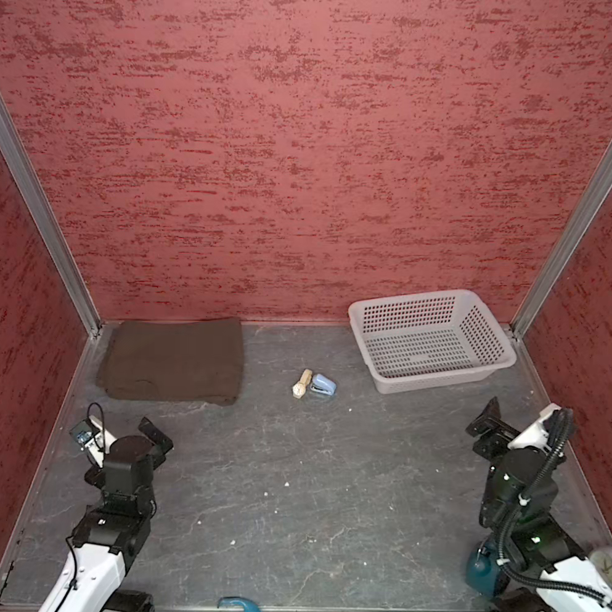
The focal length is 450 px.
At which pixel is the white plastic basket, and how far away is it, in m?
(452, 333), 1.214 m
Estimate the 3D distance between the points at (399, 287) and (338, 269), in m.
0.172
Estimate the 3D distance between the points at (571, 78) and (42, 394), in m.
1.242
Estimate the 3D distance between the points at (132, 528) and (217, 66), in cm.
76.8
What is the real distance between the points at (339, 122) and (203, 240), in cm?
40.6
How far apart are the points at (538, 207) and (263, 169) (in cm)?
61.9
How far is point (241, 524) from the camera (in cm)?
88.5
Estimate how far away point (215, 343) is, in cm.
118.6
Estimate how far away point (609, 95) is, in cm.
83.0
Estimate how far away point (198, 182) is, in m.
0.946
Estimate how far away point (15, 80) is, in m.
0.806
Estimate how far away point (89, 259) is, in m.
1.112
